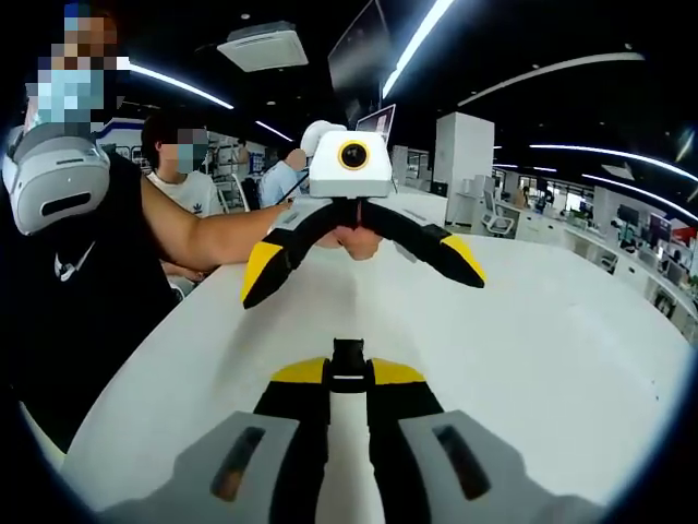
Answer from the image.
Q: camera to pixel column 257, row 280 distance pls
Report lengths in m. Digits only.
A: 0.134
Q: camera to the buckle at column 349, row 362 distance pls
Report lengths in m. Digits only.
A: 0.124
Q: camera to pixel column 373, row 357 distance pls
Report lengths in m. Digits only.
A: 0.192
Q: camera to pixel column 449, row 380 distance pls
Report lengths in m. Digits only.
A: 0.162
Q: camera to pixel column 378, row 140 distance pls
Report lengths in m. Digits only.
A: 0.184
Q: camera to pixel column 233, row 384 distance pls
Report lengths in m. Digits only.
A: 0.147
